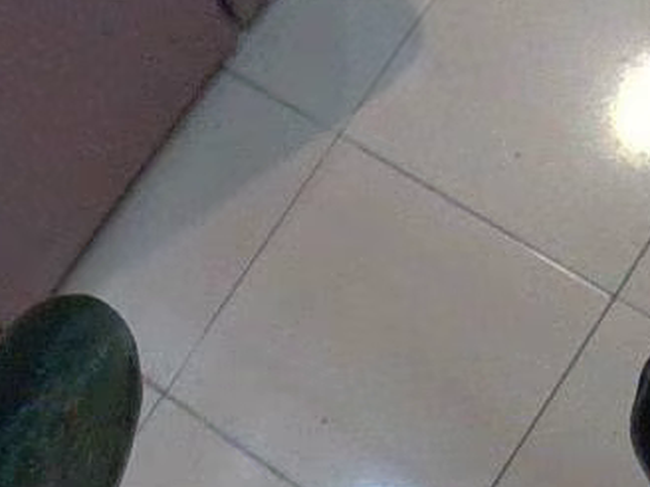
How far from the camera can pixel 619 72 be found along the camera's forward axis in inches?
28.75

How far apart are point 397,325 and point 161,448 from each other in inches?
9.72

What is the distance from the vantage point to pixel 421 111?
2.494 feet

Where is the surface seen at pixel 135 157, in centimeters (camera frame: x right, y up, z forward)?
(-17.8, 8.0, 76.6)

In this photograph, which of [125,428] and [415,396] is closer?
[125,428]

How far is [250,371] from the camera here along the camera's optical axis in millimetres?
731

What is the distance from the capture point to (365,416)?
696mm

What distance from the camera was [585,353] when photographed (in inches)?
26.87

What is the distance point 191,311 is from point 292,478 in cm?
18.4

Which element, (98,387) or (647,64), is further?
(647,64)

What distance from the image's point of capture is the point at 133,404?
0.317 feet

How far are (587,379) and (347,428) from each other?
0.21 meters

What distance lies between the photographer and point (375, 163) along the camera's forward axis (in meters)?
0.76

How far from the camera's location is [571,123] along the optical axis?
72.8cm

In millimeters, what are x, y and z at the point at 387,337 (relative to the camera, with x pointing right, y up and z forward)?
(56, -85, 711)

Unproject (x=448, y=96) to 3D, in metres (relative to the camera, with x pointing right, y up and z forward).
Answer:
(0.116, 0.136, 0.758)

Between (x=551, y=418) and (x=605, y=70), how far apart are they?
0.32m

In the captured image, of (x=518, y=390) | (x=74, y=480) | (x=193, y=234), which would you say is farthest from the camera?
(x=193, y=234)

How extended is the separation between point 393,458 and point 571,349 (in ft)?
0.59

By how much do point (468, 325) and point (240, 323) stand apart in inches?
8.28

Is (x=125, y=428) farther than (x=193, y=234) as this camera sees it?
No

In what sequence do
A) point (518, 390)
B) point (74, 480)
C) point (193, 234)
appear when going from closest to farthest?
point (74, 480) < point (518, 390) < point (193, 234)

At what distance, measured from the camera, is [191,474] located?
716 millimetres
